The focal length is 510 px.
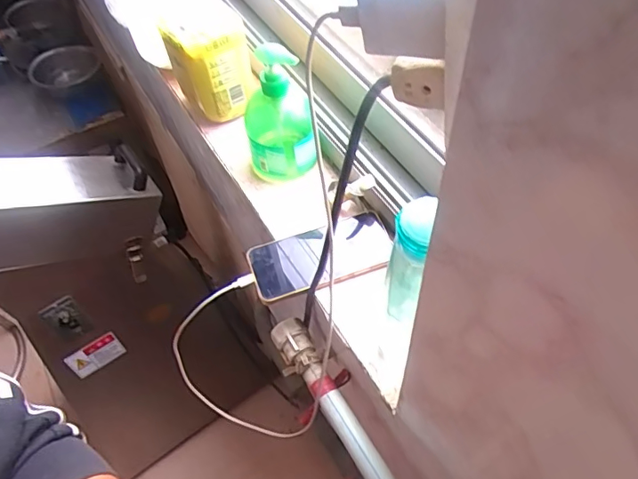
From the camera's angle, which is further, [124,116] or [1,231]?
[124,116]

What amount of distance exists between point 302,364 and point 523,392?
36.1 cm

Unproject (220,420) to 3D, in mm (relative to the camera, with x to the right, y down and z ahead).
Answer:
(-258, 478, 1346)

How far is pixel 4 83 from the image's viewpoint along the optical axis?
132.4 cm

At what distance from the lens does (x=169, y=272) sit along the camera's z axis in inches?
43.07

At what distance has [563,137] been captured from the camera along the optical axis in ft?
0.414

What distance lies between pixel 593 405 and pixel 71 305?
966mm

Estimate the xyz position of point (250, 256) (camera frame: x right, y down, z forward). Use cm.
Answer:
(-7.4, 1.9, 56.1)

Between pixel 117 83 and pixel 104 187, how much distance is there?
668 mm

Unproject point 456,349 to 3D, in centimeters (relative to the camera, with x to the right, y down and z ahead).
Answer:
(7.0, 5.6, 25.4)

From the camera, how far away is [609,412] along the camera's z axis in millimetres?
168

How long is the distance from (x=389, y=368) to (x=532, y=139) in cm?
38.4

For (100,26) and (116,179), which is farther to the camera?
(100,26)

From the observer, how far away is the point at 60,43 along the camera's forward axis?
4.273 feet

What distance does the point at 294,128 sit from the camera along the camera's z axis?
24.62 inches

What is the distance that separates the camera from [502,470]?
288 millimetres

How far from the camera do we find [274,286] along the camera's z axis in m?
0.551

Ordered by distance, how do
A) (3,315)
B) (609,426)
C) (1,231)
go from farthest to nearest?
(3,315) → (1,231) → (609,426)

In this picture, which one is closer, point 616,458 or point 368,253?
point 616,458

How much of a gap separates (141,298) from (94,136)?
1.678 feet

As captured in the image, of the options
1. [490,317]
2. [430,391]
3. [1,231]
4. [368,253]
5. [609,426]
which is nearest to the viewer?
[609,426]

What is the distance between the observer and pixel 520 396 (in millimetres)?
218

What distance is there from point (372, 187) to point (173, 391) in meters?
0.878
